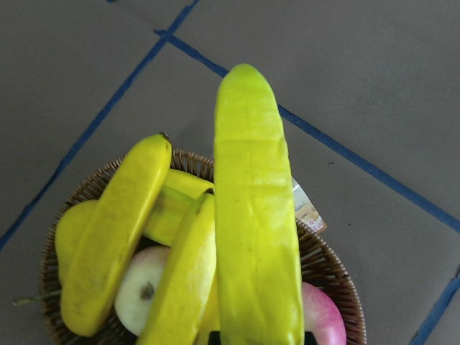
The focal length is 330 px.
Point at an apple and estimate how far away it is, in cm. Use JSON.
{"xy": [134, 297], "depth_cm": 26.4}
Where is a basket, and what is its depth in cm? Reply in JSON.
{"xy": [323, 269], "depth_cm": 29.8}
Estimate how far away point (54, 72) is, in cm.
41.0
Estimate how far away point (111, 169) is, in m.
0.328
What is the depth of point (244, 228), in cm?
11.4
